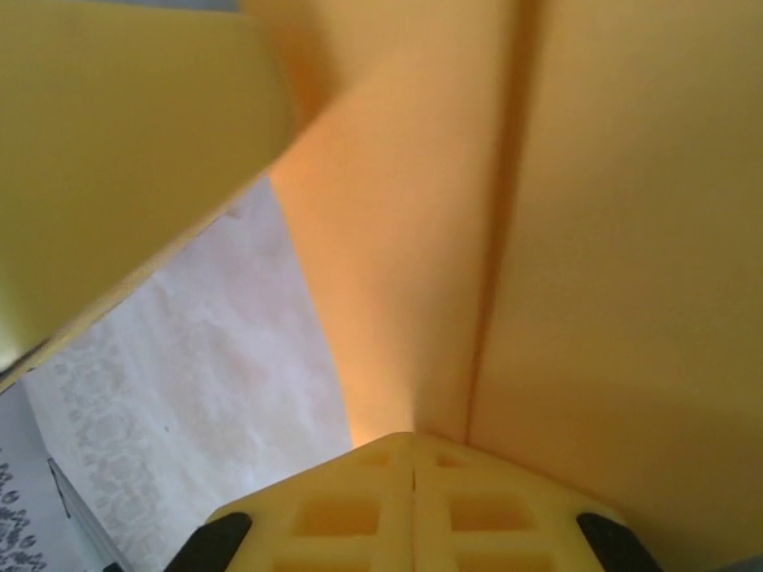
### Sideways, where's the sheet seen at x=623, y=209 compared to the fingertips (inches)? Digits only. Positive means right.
0.9

